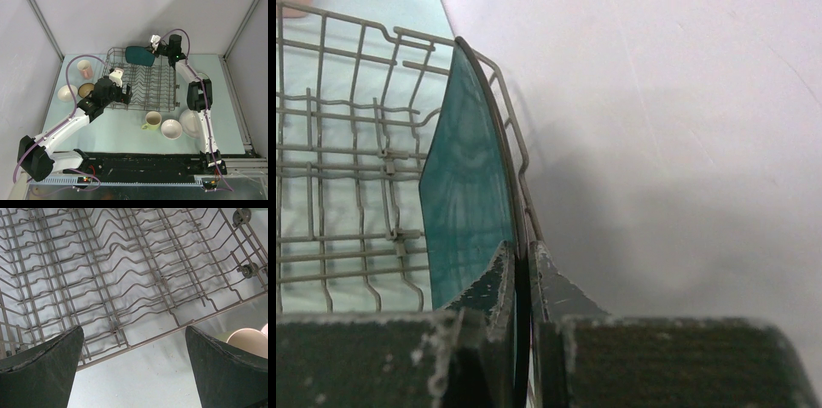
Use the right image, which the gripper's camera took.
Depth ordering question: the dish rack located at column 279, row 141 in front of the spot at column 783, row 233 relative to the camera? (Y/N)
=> N
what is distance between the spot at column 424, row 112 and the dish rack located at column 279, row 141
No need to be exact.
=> Roughly 14 centimeters
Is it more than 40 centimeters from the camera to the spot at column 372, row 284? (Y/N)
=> N
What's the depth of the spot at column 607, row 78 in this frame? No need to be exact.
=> Roughly 28 centimeters
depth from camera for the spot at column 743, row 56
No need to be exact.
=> Roughly 21 centimeters
